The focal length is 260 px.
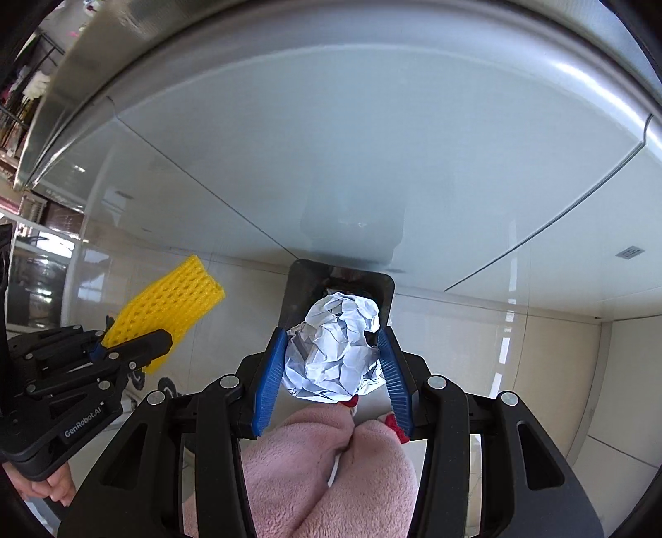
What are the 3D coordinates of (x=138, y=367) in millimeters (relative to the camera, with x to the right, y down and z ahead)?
(-113, 56, 111)

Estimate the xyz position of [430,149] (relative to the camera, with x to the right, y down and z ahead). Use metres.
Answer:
(0.063, -0.078, 0.139)

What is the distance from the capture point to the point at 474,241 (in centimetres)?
26.8

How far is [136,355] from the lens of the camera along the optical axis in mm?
111

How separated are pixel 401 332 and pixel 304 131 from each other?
0.667 m

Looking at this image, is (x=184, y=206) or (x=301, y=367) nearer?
(x=301, y=367)

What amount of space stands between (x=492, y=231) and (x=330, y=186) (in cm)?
17.3

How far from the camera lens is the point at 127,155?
19.2 centimetres

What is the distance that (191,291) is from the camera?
0.147 metres

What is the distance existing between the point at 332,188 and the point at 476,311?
66.2 cm

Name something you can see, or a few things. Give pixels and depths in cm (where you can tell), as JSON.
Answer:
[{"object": "bin", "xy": [300, 290], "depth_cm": 52.5}, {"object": "foam net", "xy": [166, 315]}, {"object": "crumpled white paper ball", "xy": [335, 352], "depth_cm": 10.3}]

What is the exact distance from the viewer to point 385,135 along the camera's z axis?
0.137m

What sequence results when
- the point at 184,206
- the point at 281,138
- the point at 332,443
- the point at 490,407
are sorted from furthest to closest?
1. the point at 332,443
2. the point at 184,206
3. the point at 281,138
4. the point at 490,407

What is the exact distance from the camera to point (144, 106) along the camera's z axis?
0.378ft

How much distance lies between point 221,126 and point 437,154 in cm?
15.1

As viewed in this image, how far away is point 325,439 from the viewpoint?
0.493 m

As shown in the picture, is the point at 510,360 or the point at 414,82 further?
the point at 510,360

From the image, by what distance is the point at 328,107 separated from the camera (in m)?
0.122
